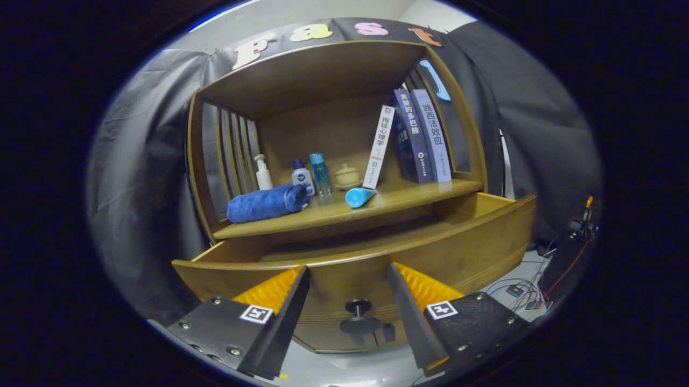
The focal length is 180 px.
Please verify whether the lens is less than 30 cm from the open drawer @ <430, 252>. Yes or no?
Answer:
Yes.
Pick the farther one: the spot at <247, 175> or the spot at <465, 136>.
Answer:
It would be the spot at <247, 175>.
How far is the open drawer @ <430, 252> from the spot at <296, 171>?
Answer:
roughly 46.5 cm
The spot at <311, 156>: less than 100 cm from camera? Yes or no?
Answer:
Yes.
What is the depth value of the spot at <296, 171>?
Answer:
That's 51.4 cm.
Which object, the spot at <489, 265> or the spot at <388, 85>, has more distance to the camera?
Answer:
The spot at <388, 85> is the more distant one.
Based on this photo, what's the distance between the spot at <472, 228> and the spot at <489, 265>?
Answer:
I get 7.8 cm.
